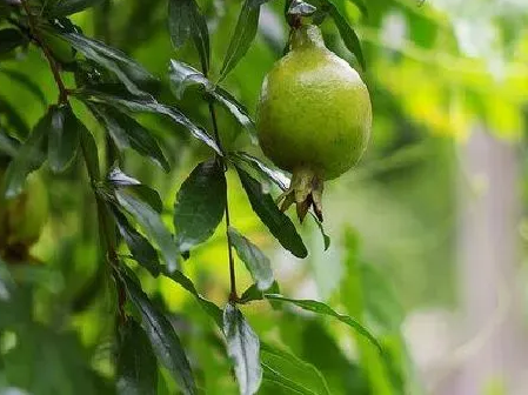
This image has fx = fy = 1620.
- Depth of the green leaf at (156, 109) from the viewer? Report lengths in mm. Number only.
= 690
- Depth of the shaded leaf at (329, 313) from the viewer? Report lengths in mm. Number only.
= 733
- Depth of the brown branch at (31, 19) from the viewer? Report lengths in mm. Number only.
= 728
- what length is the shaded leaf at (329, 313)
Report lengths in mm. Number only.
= 59
